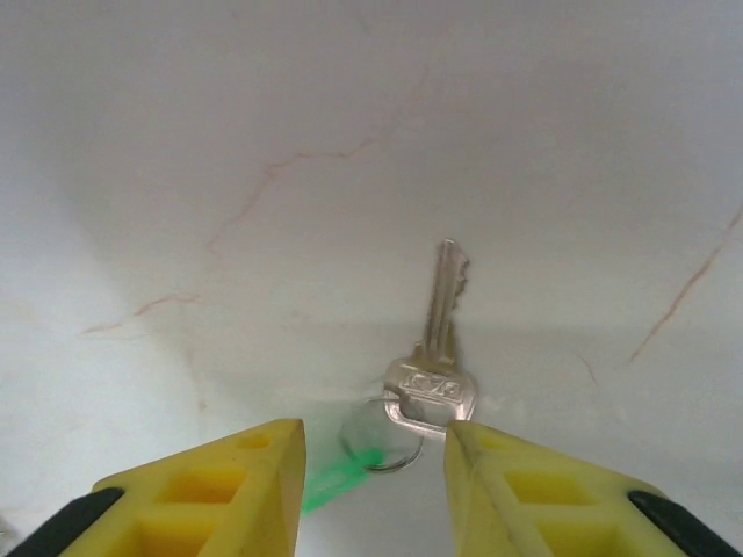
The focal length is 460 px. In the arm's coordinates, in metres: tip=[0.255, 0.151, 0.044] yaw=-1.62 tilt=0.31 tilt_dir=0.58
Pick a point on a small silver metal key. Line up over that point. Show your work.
Small silver metal key: at (435, 348)
Where the gripper would land: (397, 375)
Error right in the picture ≈ 0.011 m
Error up in the picture ≈ 0.010 m
Picture right, in the arm's axes = (cos(yaw), sin(yaw)) = (cos(-1.62), sin(-1.62)) = (-0.049, -0.999)
Picture up, in the arm's axes = (-sin(yaw), cos(yaw)) = (0.999, -0.049)
Move = error right · picture right + error up · picture up = 0.011 · (-0.049, -0.999) + 0.010 · (0.999, -0.049) = (0.009, -0.011) m
New position = tip + move = (0.255, 0.151) + (0.009, -0.011) = (0.264, 0.140) m
Length of the move = √(0.009² + (-0.011)²) = 0.014 m
Already lined up (within 0.02 m)? 0.014 < 0.02, so yes
